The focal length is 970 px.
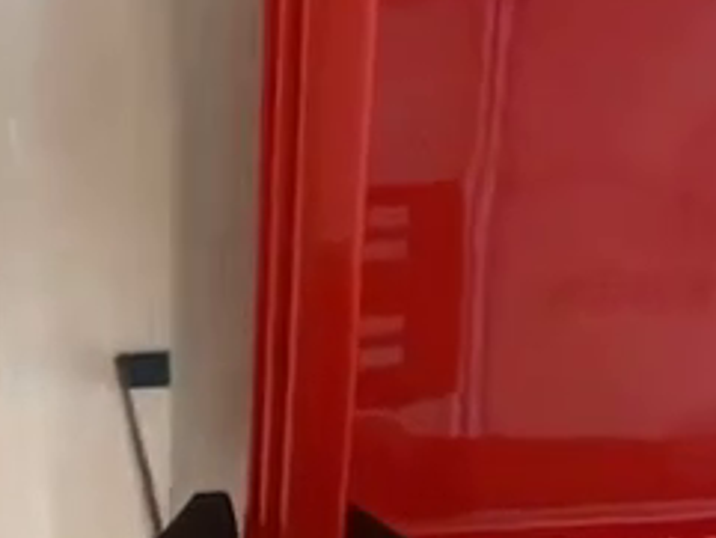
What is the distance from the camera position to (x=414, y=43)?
0.197 meters

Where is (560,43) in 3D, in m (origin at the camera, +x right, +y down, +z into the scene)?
(0.038, -0.044, 0.206)

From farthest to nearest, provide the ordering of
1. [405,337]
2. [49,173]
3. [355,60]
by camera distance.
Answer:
[49,173] > [405,337] > [355,60]

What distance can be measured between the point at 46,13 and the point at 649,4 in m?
0.152

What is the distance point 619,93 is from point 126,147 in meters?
0.134

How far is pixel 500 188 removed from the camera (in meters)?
0.208

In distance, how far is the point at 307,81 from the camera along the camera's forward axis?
7.8 cm

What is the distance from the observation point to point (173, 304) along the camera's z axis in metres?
0.287

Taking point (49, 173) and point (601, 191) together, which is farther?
point (49, 173)

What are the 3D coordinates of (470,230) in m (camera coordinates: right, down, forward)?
(0.022, -0.007, 0.208)

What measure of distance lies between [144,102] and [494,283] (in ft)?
0.393

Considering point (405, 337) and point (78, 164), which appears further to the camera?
point (78, 164)

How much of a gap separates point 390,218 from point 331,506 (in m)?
0.124

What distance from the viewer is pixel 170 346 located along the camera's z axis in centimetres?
28.9

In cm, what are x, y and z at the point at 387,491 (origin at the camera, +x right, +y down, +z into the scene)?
(0.6, 4.9, 21.2)

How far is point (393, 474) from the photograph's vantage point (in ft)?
0.694

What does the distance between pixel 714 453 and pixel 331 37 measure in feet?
0.607

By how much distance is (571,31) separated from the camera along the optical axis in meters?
0.206

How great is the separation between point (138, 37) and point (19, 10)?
3.3 centimetres

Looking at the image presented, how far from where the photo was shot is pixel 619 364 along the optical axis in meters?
0.223

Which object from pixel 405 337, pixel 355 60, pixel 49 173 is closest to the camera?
pixel 355 60

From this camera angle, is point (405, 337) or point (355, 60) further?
point (405, 337)

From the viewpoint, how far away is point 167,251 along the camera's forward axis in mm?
284
